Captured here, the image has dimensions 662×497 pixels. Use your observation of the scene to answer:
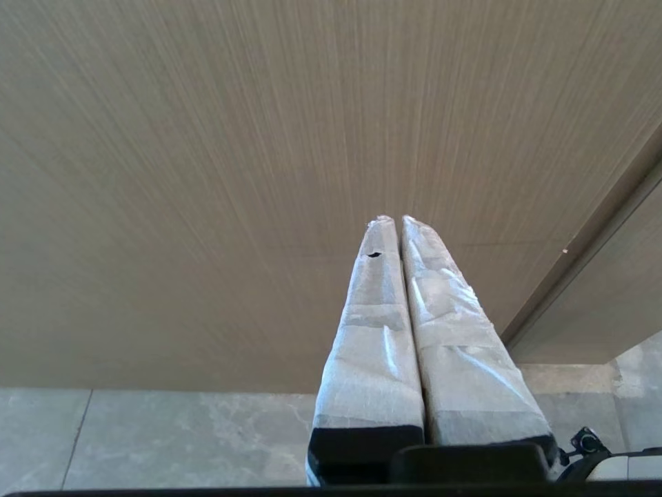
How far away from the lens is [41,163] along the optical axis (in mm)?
278

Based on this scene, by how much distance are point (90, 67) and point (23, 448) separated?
0.763 metres

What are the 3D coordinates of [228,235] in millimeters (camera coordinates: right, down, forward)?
(-75, -10, 339)

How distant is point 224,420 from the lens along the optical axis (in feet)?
2.407

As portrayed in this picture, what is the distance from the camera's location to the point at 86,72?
8.65 inches

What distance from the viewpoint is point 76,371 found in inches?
26.90

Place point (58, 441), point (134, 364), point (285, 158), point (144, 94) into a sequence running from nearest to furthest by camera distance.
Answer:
1. point (144, 94)
2. point (285, 158)
3. point (134, 364)
4. point (58, 441)

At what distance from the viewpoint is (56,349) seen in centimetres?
59.4

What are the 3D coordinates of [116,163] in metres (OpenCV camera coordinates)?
(-0.127, -0.050, 0.276)

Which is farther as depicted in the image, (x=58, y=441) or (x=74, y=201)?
(x=58, y=441)

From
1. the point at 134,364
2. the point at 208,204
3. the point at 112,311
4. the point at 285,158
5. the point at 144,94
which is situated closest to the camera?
the point at 144,94

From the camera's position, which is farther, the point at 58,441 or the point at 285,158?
the point at 58,441

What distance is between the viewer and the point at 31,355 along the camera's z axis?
2.026ft

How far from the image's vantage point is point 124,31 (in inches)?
7.87

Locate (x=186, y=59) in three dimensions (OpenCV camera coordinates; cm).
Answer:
(-6.6, -8.6, 21.1)

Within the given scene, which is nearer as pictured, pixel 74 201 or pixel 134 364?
pixel 74 201

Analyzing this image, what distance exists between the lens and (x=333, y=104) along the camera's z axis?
23.0 centimetres

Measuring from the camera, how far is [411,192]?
0.948ft

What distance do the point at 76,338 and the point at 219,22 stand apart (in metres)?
0.486

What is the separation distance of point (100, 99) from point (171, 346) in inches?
15.18

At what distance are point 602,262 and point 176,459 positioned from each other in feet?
2.170

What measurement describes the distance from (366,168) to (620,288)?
36.0cm

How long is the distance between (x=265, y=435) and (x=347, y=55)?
650 mm
